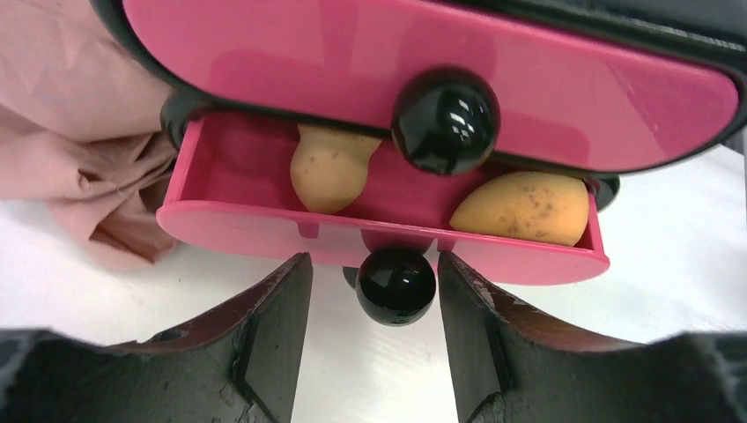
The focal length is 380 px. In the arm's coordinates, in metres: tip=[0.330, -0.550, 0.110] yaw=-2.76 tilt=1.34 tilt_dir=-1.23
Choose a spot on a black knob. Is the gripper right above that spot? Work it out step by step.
Black knob: pixel (395, 281)
Where the gripper would land: (374, 260)
Gap right in the picture ≈ 0.006 m
Gap up in the picture ≈ -0.012 m
Picture right, in the arm's axes = (cos(yaw), sin(yaw)) = (cos(-2.76), sin(-2.76)) = (-0.928, -0.372)
Picture up, in the arm's axes = (-sin(yaw), cos(yaw)) = (0.372, -0.928)
Move = gap right × picture right + gap up × picture up = 0.006 × (-0.928, -0.372) + (-0.012) × (0.372, -0.928) = (-0.010, 0.009) m
Target = tip + move = (0.330, -0.550) + (-0.010, 0.009) = (0.320, -0.541) m
Distance to move = √((-0.010)² + 0.009²) = 0.013 m
Lined up (within 0.02 m)? 0.013 < 0.02, so yes
